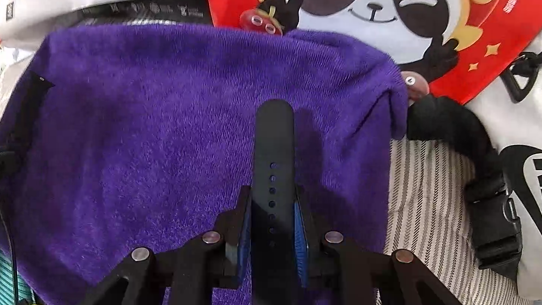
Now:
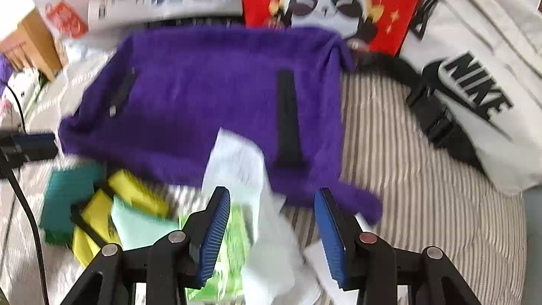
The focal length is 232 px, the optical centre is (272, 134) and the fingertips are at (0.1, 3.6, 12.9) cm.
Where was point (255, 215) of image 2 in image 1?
out of view
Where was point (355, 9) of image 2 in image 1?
[436, 18]
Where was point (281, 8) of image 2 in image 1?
out of view
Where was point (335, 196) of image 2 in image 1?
out of view
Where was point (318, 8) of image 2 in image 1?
[362, 2]
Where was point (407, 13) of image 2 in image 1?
[511, 51]
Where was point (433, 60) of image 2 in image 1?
[522, 142]
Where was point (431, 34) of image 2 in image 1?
[536, 101]
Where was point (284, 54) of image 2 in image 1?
[277, 86]
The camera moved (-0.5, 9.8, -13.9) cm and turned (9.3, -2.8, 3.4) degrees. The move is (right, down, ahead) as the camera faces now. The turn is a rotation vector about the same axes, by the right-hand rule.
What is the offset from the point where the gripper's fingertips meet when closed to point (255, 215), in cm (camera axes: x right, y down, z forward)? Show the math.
In image 1: out of view, so can't triangulate
Depth ≈ 13.8 cm
Right of the camera ≈ -1.1 cm
Down from the camera ≈ 5.1 cm
From the fingertips = (right, down, depth) - fingertips = (-1.1, 5.1, 13.8) - (0.1, 3.6, 12.9) = (-1.2, 1.5, 0.9) cm
Between the fingers? maybe
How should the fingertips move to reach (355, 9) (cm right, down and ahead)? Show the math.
In image 1: (436, 18)
Lens distortion: too large to triangulate
Depth ≈ 24.3 cm
Right of the camera ≈ 10.3 cm
Down from the camera ≈ -15.4 cm
From the fingertips = (right, down, depth) - fingertips = (10.3, -15.4, 24.3) - (0.1, 3.6, 12.9) = (10.2, -19.0, 11.4) cm
Between the fingers? no
